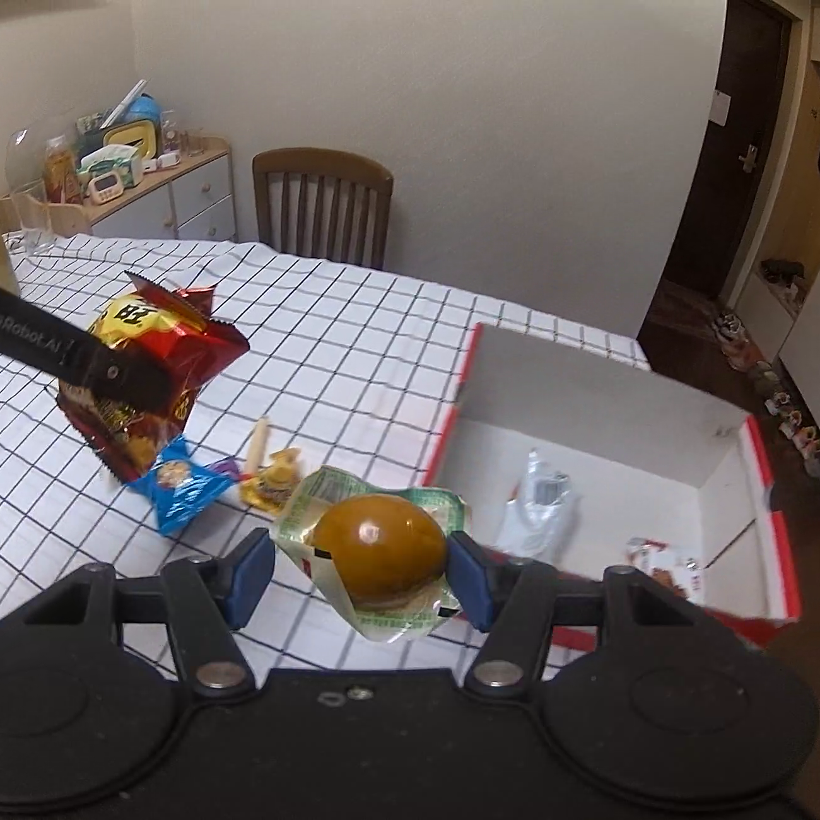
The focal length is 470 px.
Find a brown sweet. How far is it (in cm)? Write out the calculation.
Position in the image: (387, 547)
Endpoints: (349, 498), (415, 592)
Span in the image = sqrt((415 - 349)^2 + (592 - 498)^2) = 115 px
True span: about 3.2 cm
Depth = focal length * true span / span in the image = 470 * 3.2 / 115 = 13.1 cm
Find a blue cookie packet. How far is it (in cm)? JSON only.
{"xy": [176, 485], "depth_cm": 34.0}
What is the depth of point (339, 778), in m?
0.040
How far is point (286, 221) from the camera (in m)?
1.286
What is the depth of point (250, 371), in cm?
48.7
